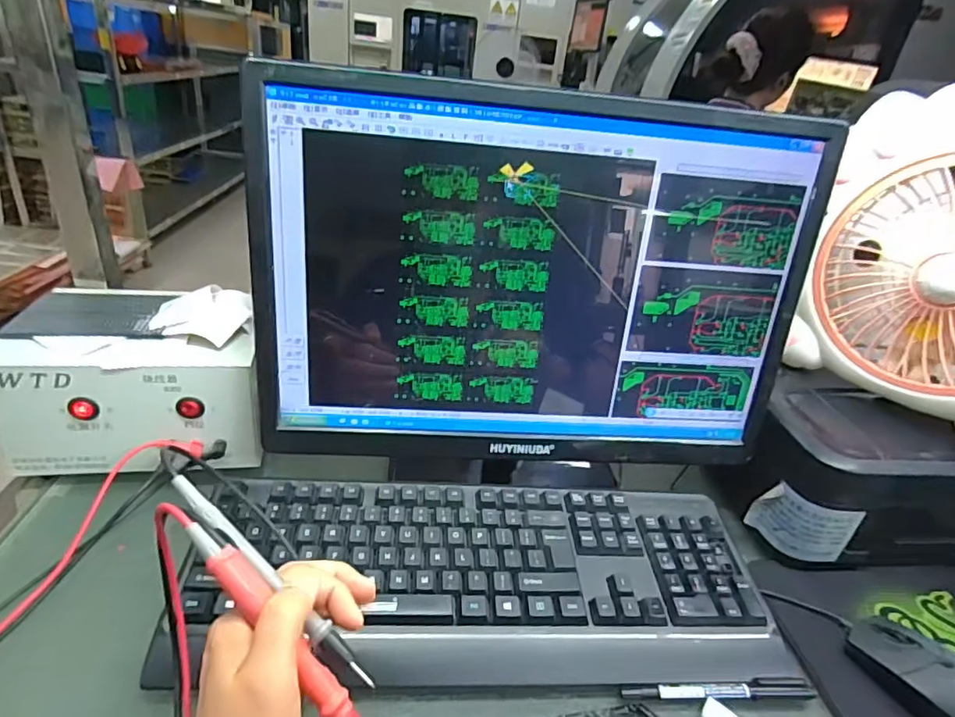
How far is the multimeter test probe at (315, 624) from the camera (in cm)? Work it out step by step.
Opposite edges: (179, 474), (368, 688)
Actual span parallel to the image plane ~ 14.4 cm
Span in pixels = sqrt((368 - 179)**2 + (688 - 474)**2) = 286 px
Focal length ~ 550 px
Distance from the camera = focal length * actual span / span in pixels = 550 * 14.4 / 286 = 27.7 cm
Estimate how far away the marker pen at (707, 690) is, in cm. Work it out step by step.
Opposite edges: (620, 691), (814, 688)
Actual span parallel to the image plane ~ 13.7 cm
Span in pixels = sqrt((814 - 620)**2 + (691 - 688)**2) = 194 px
Distance from the camera = focal length * actual span / span in pixels = 550 * 13.7 / 194 = 38.8 cm
